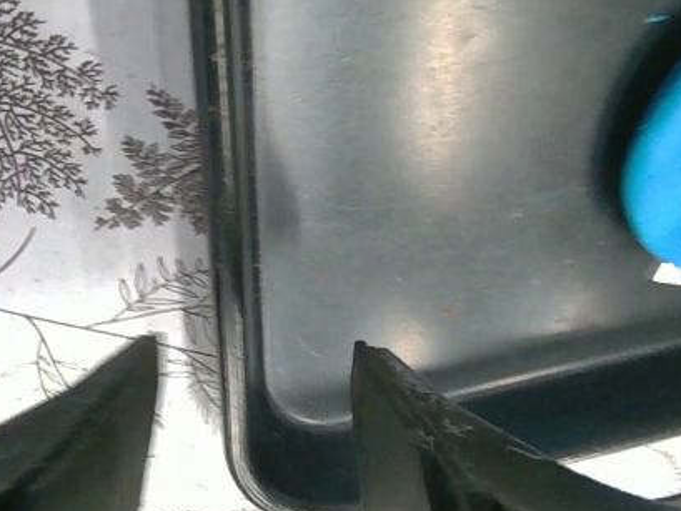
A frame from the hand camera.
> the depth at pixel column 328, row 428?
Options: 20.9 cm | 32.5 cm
20.9 cm
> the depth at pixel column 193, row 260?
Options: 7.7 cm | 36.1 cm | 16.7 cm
16.7 cm
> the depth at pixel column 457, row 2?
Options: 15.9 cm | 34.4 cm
15.9 cm
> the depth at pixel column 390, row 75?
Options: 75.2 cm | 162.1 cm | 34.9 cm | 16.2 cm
16.2 cm
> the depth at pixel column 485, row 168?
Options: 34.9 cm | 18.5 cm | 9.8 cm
18.5 cm
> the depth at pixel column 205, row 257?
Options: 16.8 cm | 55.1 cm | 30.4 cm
16.8 cm
